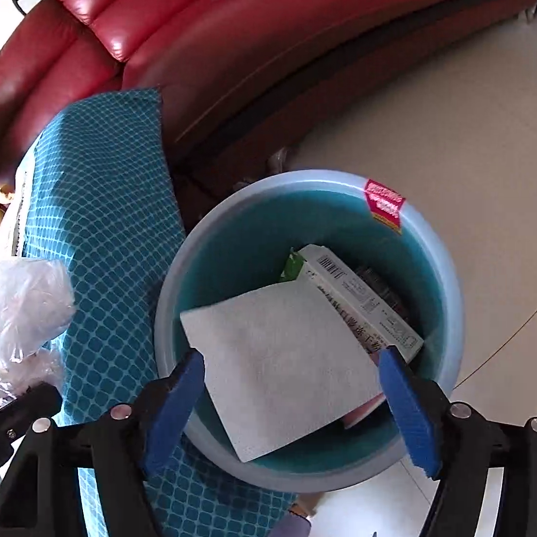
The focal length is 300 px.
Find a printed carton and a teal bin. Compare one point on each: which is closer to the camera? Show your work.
Printed carton: at (364, 298), depth ≈ 28.0 cm
Teal bin: at (442, 274), depth ≈ 16.4 cm
Compare the depths: 16.4 < 28.0
Answer: teal bin
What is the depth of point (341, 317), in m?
0.262
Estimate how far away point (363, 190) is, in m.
0.199
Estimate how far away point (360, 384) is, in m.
0.226
